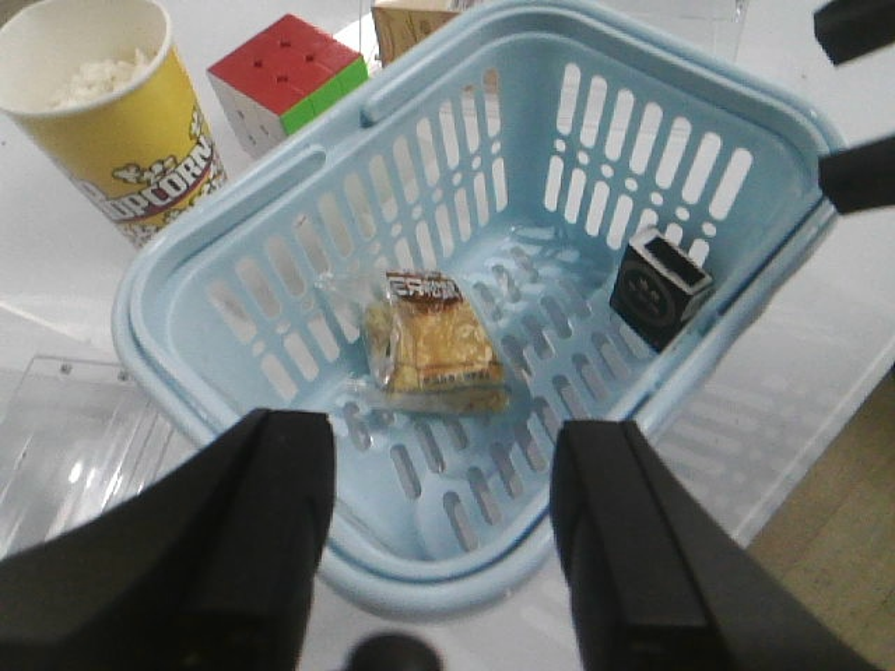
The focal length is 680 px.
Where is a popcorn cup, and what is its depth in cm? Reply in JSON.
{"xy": [111, 113], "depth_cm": 40.7}
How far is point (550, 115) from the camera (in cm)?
45.3
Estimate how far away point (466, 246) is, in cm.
51.6
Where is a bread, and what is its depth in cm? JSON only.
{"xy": [431, 345], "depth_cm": 41.8}
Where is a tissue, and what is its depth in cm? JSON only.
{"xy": [660, 290], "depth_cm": 42.4}
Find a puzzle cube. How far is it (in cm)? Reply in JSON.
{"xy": [287, 77], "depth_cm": 52.7}
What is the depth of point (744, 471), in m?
0.434
